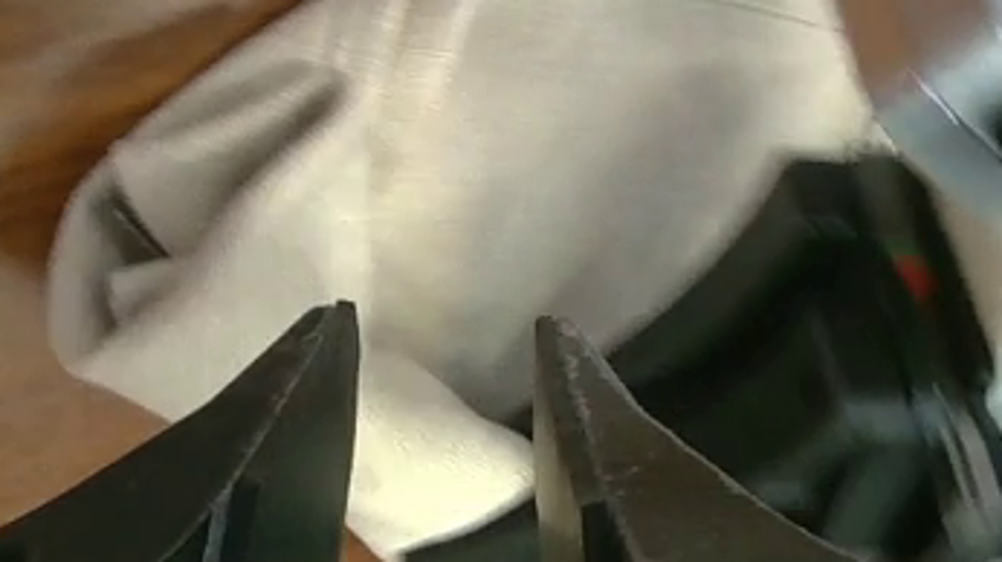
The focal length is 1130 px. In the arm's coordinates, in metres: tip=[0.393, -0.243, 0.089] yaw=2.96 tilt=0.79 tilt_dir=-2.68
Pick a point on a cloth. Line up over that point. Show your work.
Cloth: pixel (522, 123)
Going straight down, the gripper lands at: (221, 176)
Gap right in the picture ≈ 0.072 m
Gap up in the picture ≈ -0.009 m (measured in the arm's xy plane; from this camera angle, the point appears above the landing spot)
Picture right, in the arm's axes = (cos(yaw), sin(yaw)) = (cos(2.96), sin(2.96)) = (-0.984, 0.181)
Picture up, in the arm's axes = (-sin(yaw), cos(yaw)) = (-0.181, -0.984)
Move = gap right × picture right + gap up × picture up = 0.072 × (-0.984, 0.181) + (-0.009) × (-0.181, -0.984) = (-0.069, 0.022) m
New position = tip + move = (0.393, -0.243) + (-0.069, 0.022) = (0.324, -0.221) m
Distance to move = √((-0.069)² + 0.022²) = 0.072 m
Lined up before the move (within 0.02 m)? 0.072 ≥ 0.02, so no
